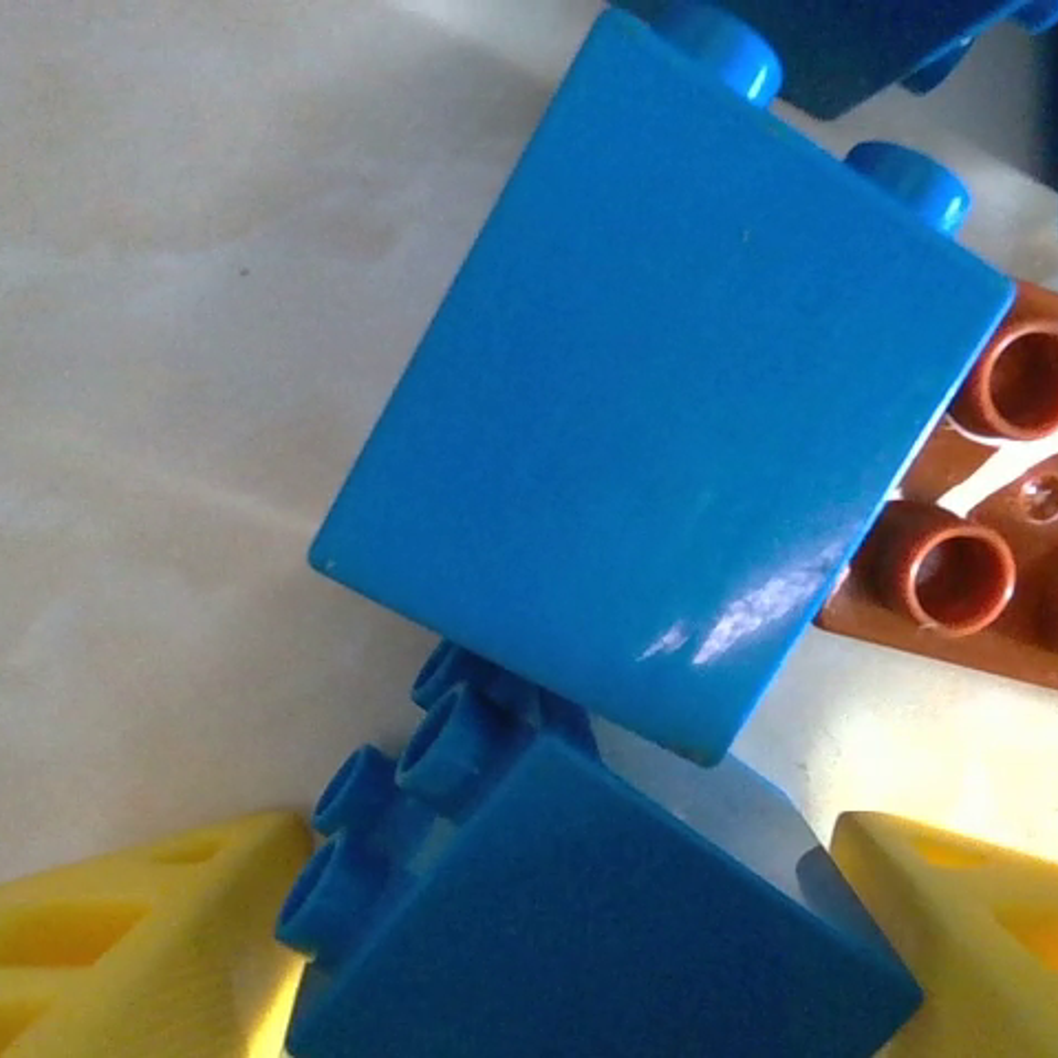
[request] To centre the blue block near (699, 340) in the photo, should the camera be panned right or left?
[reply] right
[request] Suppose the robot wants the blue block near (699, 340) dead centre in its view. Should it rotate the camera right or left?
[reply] right
